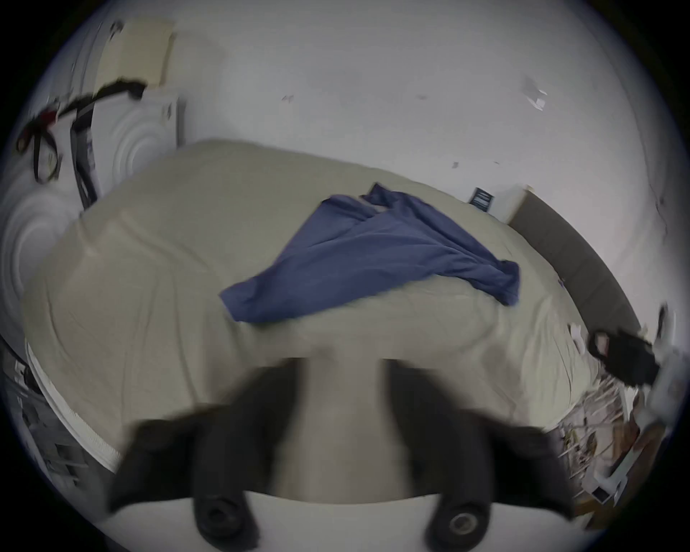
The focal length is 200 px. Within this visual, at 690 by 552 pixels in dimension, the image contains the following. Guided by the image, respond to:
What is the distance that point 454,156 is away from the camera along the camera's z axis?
93.9cm

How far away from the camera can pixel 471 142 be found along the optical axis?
0.87m

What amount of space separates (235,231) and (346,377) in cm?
29.8

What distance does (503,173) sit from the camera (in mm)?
970

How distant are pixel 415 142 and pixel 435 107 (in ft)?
0.80

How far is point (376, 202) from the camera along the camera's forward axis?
54.6cm

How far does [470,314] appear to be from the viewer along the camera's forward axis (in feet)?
1.12

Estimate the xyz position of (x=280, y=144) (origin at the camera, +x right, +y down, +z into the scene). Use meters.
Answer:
(-0.340, -0.694, 0.886)

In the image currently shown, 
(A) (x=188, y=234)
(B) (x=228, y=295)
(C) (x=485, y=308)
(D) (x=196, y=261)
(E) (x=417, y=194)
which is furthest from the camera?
(E) (x=417, y=194)

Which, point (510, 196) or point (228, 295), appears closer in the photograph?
point (228, 295)

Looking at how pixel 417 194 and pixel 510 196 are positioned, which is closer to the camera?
pixel 417 194

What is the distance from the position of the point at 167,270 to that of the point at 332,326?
0.26 meters

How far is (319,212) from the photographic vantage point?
1.387 feet

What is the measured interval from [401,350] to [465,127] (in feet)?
4.08

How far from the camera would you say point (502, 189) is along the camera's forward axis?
1.05 meters

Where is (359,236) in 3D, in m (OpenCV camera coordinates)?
(0.025, -0.075, 0.371)

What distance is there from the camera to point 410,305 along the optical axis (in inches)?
12.42

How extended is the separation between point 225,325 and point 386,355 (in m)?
0.20

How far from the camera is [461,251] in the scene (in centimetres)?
45.1

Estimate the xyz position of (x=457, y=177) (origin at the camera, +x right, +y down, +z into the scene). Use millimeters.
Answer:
(686, -607, 1031)

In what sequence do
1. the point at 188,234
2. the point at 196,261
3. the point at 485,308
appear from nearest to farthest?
the point at 196,261
the point at 188,234
the point at 485,308

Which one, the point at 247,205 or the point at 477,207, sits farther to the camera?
the point at 477,207

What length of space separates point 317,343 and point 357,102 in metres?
1.08
